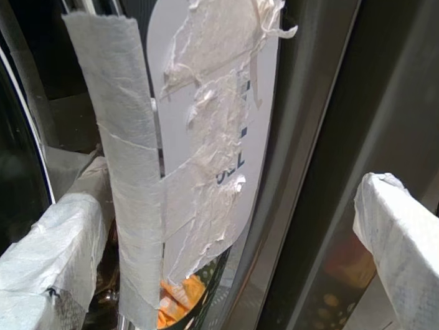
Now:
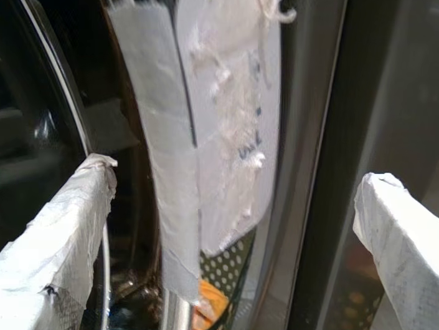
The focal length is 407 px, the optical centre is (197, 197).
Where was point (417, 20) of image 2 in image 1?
[436, 23]
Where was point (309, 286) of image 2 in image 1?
[285, 286]
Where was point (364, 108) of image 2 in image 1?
[365, 112]
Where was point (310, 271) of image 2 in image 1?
[287, 272]
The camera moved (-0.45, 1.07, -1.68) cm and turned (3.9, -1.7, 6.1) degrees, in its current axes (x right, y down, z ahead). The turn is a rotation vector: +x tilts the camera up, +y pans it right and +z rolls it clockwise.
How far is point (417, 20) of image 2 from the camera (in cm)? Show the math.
Match in image 1: (436, 23)
Lens distortion: small
Without the rotation = (436, 23) rotated by (-3.9, 1.7, -6.1) degrees = (427, 28)
Disparity in x = 427 - 417 = 10 px
Pixels from centre = 427 - 197 = 230 px
Depth = (focal length · move right - pixels from centre · move ahead) / disparity = (407 · (-0.45) - 230 · (-1.68)) / 10 = (-183.15 - (-386.4)) / 10 = 203.25 / 10 = 20.3 cm
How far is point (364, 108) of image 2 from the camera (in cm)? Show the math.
Match in image 1: (365, 112)
Lens distortion: small
Without the rotation = (365, 112) rotated by (-3.9, 1.7, -6.1) degrees = (368, 122)
Disparity in y = 122 - 108 = 14 px
Pixels from centre = 122 - 197 = -75 px
Depth = (focal length · move down - pixels from centre · move ahead) / disparity = (407 · 1.07 - (-75) · (-1.68)) / 14 = (435.49 - 126) / 14 = 309.49 / 14 = 22.1 cm
